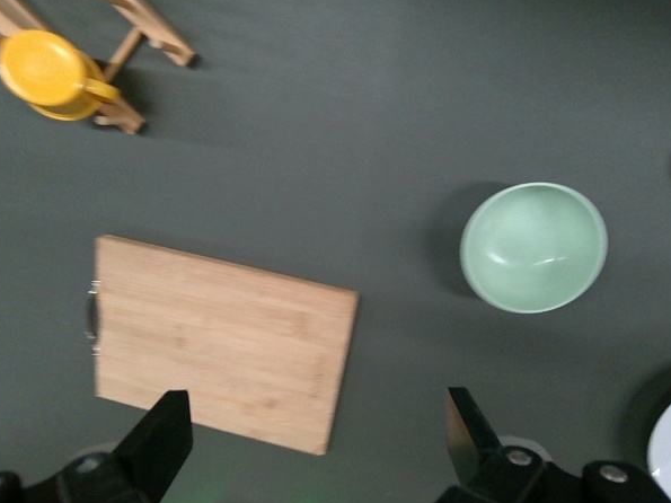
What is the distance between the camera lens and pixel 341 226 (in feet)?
1.666

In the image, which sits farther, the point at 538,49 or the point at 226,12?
the point at 226,12

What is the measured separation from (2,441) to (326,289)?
58.8 centimetres

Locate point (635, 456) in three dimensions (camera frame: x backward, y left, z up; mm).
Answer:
(-523, -369, -252)

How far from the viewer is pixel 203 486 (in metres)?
0.646

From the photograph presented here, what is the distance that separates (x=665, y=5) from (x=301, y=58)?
352mm

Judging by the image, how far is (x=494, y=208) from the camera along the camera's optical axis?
45.2 cm

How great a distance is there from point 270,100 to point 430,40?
0.181 meters

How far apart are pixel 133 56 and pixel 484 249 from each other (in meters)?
0.447

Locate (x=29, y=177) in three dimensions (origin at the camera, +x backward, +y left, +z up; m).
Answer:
(-0.558, 0.386, 0.093)

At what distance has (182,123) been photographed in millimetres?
507

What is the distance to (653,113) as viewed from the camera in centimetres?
42.2

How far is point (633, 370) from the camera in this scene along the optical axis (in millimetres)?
495

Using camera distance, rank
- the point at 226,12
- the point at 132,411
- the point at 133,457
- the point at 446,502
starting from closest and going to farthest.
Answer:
the point at 446,502 < the point at 133,457 < the point at 226,12 < the point at 132,411

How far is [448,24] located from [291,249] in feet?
0.969

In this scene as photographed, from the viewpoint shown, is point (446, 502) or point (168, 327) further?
point (168, 327)

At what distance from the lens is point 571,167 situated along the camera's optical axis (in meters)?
0.449

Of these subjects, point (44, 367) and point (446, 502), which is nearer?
point (446, 502)

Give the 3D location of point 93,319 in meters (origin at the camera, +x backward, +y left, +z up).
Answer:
(-0.599, 0.329, -0.093)

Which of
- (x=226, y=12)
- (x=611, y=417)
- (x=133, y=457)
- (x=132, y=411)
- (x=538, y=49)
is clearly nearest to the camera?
(x=133, y=457)

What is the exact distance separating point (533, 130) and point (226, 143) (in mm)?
336

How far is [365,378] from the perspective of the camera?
0.555 meters

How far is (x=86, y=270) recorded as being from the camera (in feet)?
1.907
